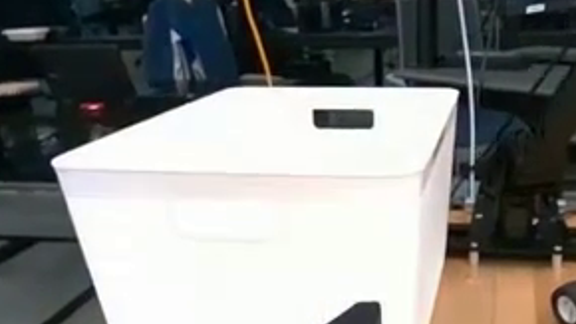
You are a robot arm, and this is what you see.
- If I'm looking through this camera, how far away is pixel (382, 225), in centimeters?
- Roughly 45.7 cm from the viewpoint.
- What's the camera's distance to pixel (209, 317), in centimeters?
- Depth: 52.2 cm.
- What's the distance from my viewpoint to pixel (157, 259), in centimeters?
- 51.3 cm or so.
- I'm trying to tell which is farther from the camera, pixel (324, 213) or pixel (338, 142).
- The more distant is pixel (338, 142).
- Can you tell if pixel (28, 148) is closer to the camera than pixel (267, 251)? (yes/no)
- no
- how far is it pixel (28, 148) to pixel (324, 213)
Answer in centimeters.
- Estimated: 315.7 cm.
